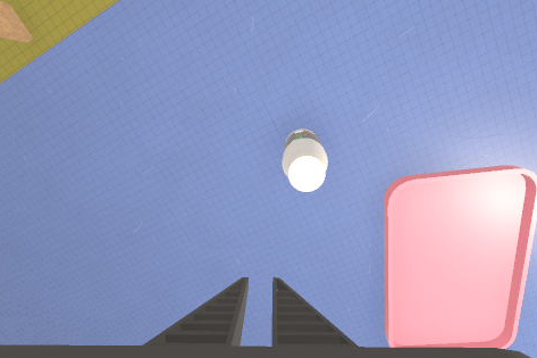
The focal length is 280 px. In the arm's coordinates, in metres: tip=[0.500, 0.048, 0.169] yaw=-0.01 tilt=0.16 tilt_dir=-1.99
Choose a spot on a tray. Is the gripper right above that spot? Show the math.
Tray: at (458, 256)
Going straight down, the gripper lands at: (282, 159)
Offset right in the image: about 0.246 m
Offset up in the image: about -0.130 m
Image right, in the arm's axes = (cos(yaw), sin(yaw)) = (cos(-0.01), sin(-0.01)) = (1.000, -0.010)
Image up, in the arm's axes = (-sin(yaw), cos(yaw)) = (0.010, 1.000)
Move = offset right * image right + offset up * image up = 0.246 * (1.000, -0.010) + (-0.130) * (0.010, 1.000) = (0.245, -0.132) m
Goal = tip + move = (0.500, 0.048) + (0.245, -0.132) = (0.745, -0.084) m
Length of the move = sqrt(0.245^2 + (-0.132)^2) = 0.278 m
Lined up (within 0.02 m)? 0.278 >= 0.02, so no
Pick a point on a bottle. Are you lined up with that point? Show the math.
Bottle: at (305, 164)
Going straight down, the gripper lands at: (282, 159)
Offset right in the image: about 0.024 m
Offset up in the image: about 0.026 m
Image right, in the arm's axes = (cos(yaw), sin(yaw)) = (cos(-0.01), sin(-0.01)) = (1.000, -0.010)
Image up, in the arm's axes = (-sin(yaw), cos(yaw)) = (0.010, 1.000)
Move = offset right * image right + offset up * image up = 0.024 * (1.000, -0.010) + 0.026 * (0.010, 1.000) = (0.024, 0.026) m
Goal = tip + move = (0.500, 0.048) + (0.024, 0.026) = (0.524, 0.074) m
Length of the move = sqrt(0.024^2 + 0.026^2) = 0.035 m
Lined up (within 0.02 m)? 0.035 >= 0.02, so no
